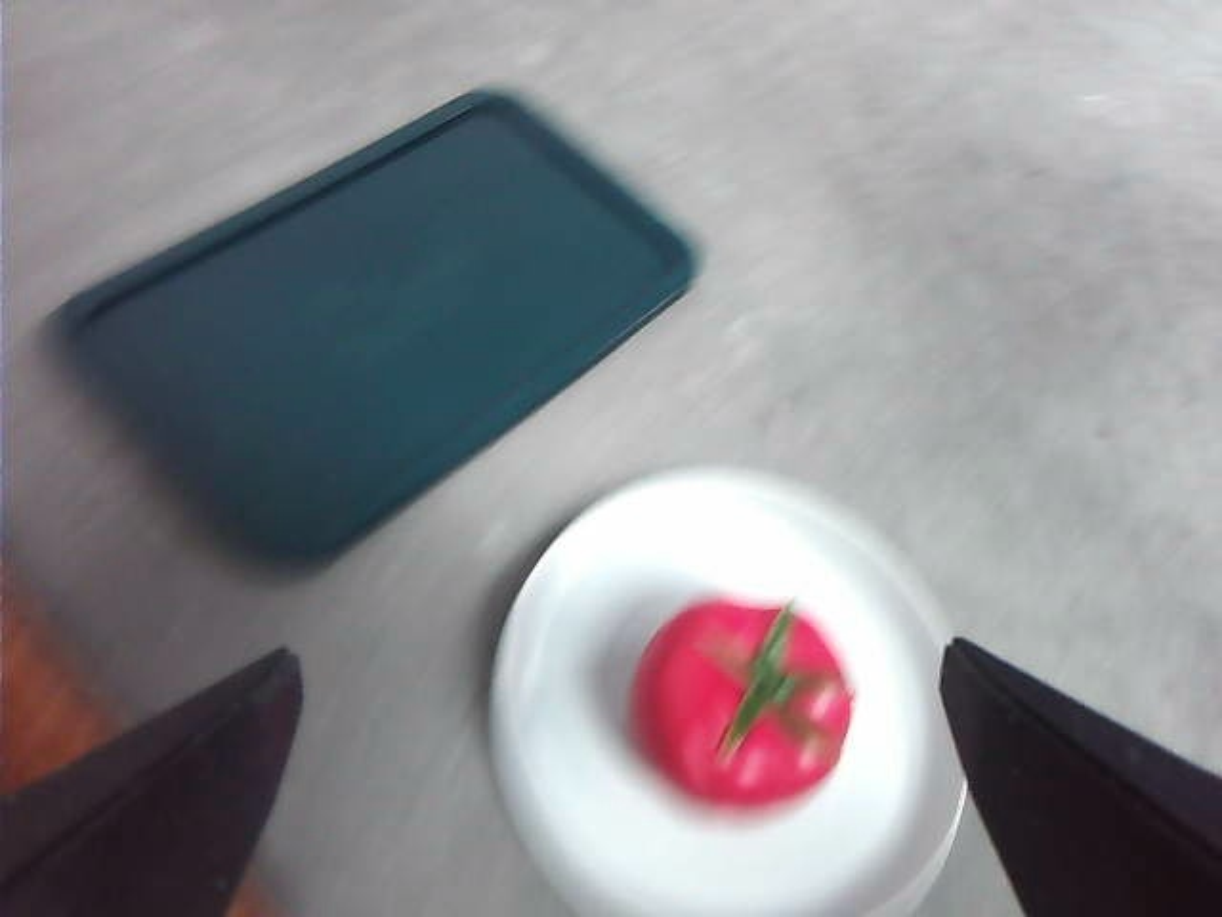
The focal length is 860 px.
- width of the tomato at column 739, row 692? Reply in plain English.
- The estimated width of the tomato at column 739, row 692 is 3.0 inches.
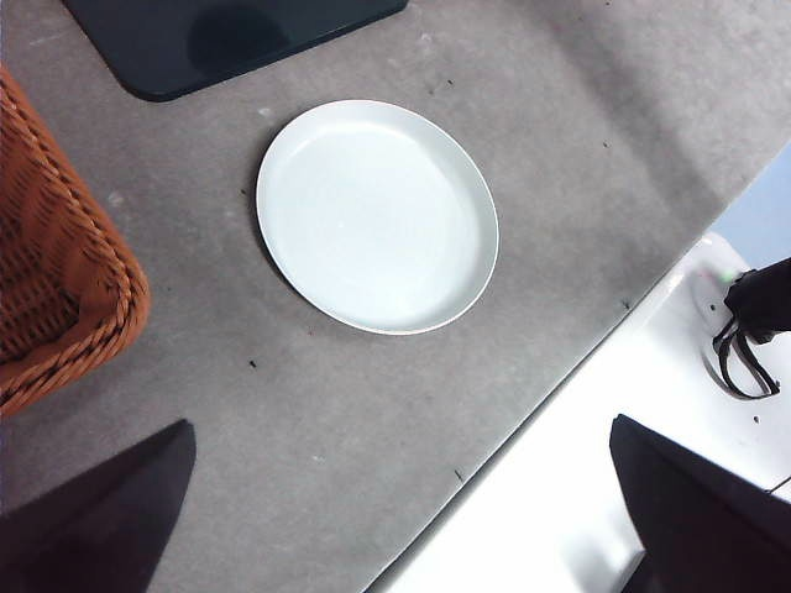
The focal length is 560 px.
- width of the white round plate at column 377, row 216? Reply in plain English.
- The estimated width of the white round plate at column 377, row 216 is 7.4 inches.
